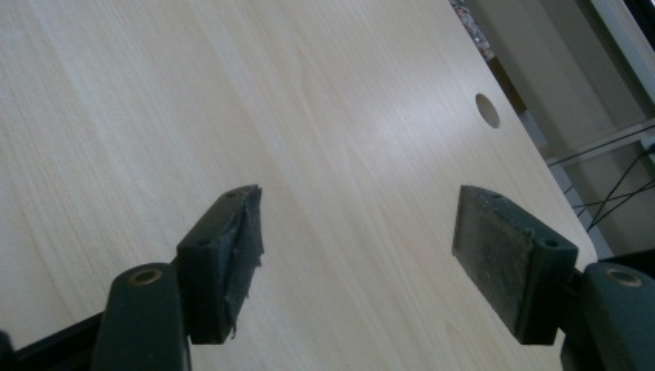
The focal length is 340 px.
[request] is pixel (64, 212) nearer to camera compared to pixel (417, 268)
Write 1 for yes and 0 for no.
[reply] 1
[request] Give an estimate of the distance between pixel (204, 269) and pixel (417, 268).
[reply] Looks like 8.2 inches.
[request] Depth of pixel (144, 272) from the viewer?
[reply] 2.6 inches or so.
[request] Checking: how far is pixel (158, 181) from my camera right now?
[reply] 6.5 inches.
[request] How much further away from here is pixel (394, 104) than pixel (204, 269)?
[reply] 9.4 inches behind.
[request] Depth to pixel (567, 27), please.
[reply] 39.8 inches or so.
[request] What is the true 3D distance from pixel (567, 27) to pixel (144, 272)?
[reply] Around 51.8 inches, point to point.
